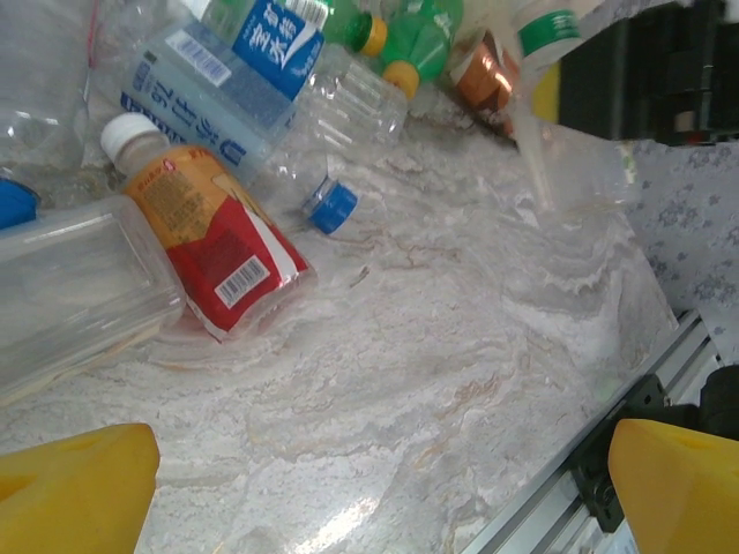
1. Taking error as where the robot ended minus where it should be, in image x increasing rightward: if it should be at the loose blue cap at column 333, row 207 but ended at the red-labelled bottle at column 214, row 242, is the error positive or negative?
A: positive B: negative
B
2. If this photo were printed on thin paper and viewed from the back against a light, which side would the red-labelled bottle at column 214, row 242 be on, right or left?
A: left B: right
B
